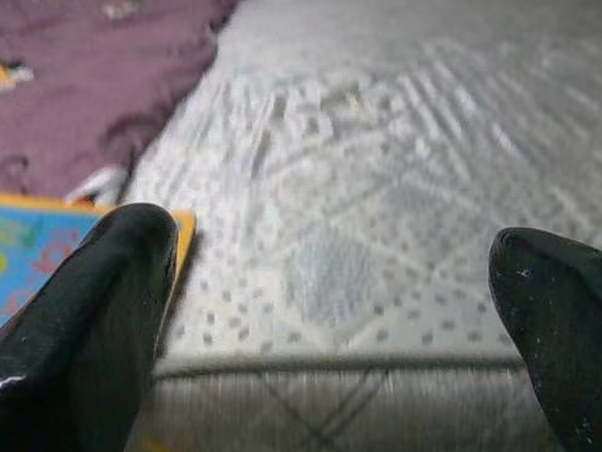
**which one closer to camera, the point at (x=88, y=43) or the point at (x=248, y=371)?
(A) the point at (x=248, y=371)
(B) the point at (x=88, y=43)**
A

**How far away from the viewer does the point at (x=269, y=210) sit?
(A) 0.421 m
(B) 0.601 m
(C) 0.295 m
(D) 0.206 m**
A

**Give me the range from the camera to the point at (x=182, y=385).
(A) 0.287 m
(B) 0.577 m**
A

